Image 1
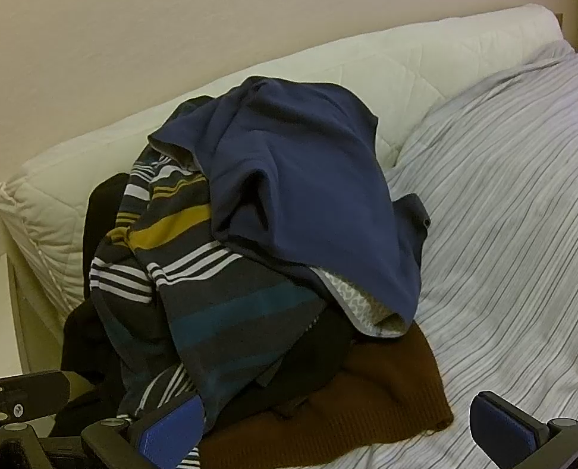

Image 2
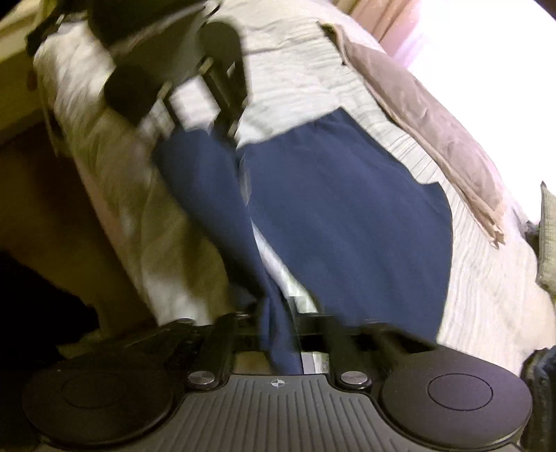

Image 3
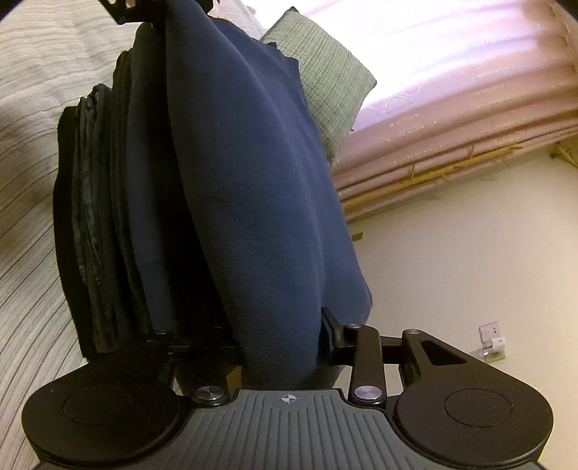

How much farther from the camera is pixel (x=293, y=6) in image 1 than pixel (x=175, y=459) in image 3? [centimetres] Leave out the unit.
69.9
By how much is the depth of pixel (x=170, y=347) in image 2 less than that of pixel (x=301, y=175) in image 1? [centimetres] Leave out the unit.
41.7
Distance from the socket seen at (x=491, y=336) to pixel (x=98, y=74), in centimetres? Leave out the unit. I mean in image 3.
135.9
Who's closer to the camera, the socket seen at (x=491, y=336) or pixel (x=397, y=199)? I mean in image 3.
socket seen at (x=491, y=336)
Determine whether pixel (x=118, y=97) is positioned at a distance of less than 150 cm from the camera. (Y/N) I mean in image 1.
Y.
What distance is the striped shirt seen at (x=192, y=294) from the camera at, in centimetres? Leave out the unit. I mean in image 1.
41.4
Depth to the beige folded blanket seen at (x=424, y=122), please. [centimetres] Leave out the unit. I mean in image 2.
50.2
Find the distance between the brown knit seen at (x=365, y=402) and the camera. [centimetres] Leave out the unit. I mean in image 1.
42.6
